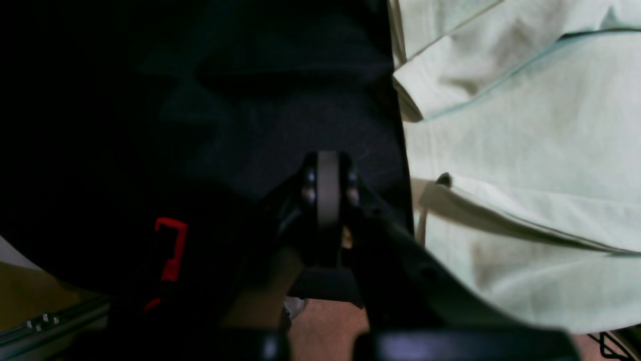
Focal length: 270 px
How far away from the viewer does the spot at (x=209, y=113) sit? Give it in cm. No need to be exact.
23cm
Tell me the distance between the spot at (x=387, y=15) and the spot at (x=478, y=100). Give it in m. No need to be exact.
0.08m
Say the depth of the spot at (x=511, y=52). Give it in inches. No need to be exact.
6in
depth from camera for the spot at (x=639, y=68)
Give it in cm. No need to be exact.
15cm
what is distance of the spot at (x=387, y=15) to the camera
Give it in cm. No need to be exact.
19cm
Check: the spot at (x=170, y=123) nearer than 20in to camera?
yes
